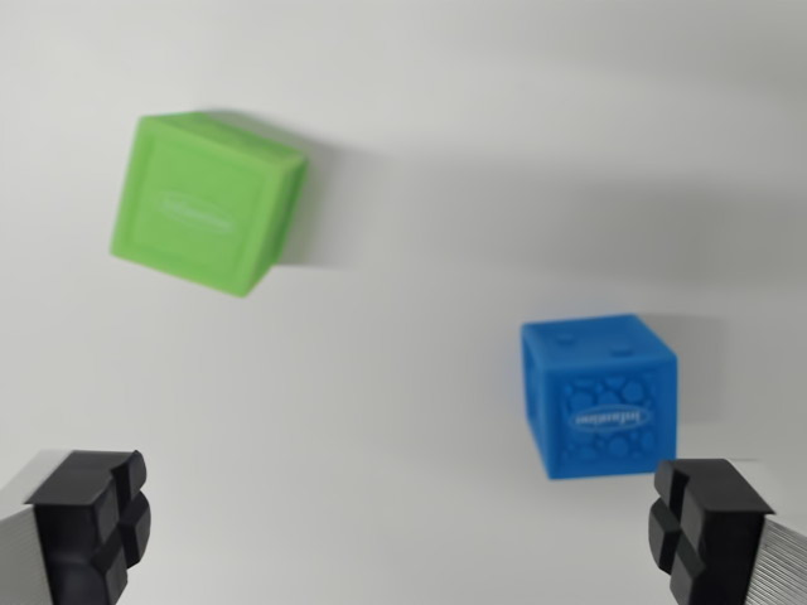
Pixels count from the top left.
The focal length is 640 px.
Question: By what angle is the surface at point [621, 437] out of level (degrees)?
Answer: ~1 degree

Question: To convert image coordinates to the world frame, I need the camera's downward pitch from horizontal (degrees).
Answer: ~73 degrees

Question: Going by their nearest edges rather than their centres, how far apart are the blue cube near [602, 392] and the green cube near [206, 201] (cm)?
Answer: ~11.7 centimeters

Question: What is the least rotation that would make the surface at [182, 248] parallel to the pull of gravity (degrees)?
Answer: ~89 degrees

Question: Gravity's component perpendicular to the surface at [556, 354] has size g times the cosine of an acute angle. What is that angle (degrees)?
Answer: ~88 degrees

